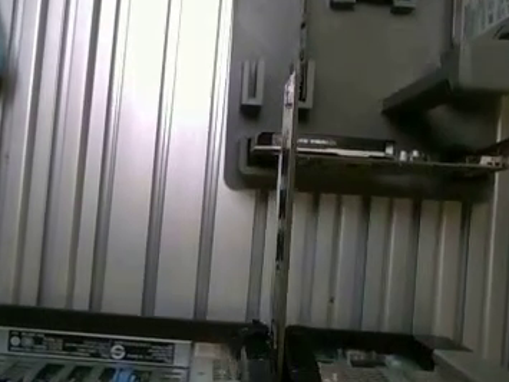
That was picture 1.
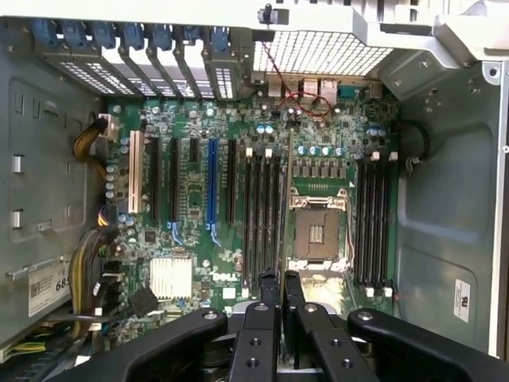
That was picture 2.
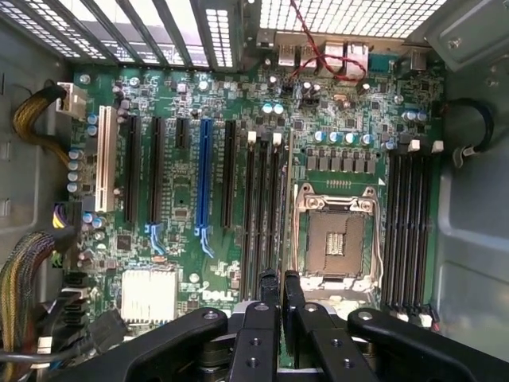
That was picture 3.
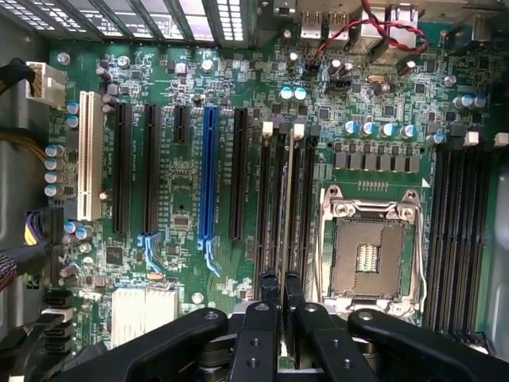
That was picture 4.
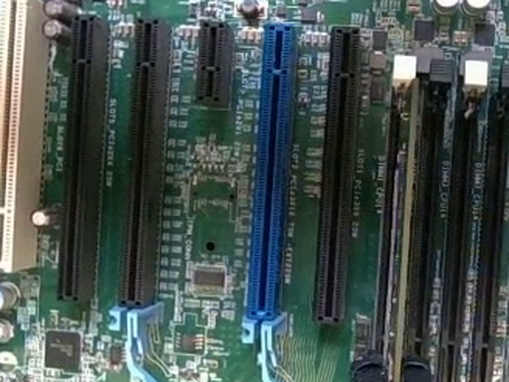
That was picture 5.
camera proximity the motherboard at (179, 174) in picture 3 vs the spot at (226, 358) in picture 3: the spot at (226, 358) in picture 3
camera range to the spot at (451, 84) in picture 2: 24.0cm
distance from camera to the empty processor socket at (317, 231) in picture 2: 34.7cm
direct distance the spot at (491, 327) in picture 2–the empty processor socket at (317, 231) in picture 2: 17.4cm
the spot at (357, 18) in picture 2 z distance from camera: 20.0cm
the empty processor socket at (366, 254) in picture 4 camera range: 22.4cm
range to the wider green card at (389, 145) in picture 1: 35.8cm
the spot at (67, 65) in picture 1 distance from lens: 41.8cm
